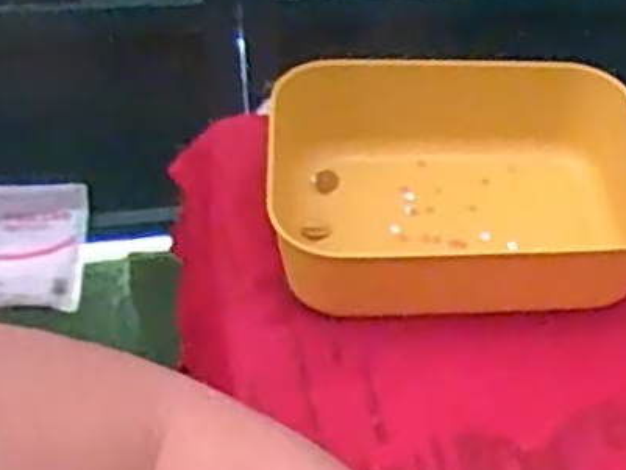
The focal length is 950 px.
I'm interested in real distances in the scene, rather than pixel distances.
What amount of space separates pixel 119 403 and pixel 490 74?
0.280m

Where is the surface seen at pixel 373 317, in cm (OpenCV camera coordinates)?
(3.0, 3.9, 45.5)

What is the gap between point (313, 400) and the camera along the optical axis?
17.25 inches

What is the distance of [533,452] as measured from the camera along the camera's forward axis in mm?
407

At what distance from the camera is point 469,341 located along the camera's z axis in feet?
1.456

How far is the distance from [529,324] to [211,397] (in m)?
0.169

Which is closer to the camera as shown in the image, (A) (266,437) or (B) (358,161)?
(A) (266,437)

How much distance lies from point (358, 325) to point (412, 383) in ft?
0.136

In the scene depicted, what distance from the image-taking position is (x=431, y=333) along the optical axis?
0.448 meters

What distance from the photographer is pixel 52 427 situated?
0.325m

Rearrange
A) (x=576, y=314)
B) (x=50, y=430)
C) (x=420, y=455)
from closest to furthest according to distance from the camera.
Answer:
(x=50, y=430) < (x=420, y=455) < (x=576, y=314)

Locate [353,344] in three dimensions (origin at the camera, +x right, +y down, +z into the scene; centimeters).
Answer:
(2.0, 5.1, 44.7)

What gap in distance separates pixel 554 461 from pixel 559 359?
0.051m

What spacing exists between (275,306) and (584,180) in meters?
0.198

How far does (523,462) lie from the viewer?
15.89 inches

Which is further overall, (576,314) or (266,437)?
(576,314)

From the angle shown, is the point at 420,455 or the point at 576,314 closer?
the point at 420,455

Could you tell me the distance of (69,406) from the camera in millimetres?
331

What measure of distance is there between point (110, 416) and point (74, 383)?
0.016 metres

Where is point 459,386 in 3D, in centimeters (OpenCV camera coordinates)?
(6.6, 6.8, 42.6)

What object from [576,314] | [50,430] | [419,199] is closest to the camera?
[50,430]

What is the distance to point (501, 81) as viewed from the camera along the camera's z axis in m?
0.518

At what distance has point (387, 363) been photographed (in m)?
0.438
